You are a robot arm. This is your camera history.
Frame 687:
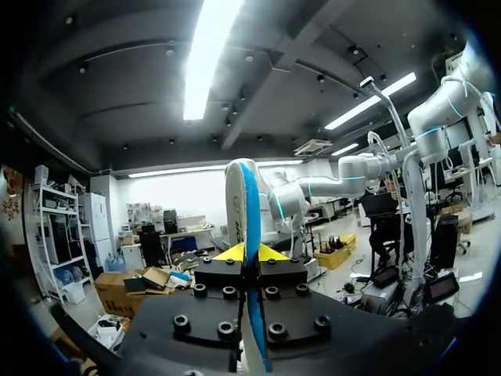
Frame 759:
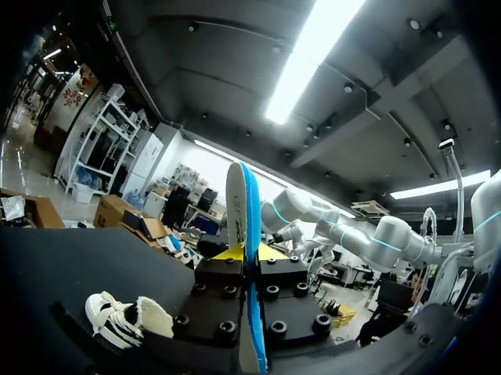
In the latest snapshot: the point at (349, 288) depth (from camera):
3.83 m
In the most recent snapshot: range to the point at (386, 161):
2.85 m
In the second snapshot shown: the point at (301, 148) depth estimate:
4.00 m
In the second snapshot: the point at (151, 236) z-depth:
1.18 m
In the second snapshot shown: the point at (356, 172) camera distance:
3.96 m
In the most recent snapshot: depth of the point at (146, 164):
3.71 m
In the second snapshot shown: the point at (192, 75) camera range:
3.00 m
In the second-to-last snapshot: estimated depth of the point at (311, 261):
1.81 m
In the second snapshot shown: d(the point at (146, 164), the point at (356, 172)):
5.66 m
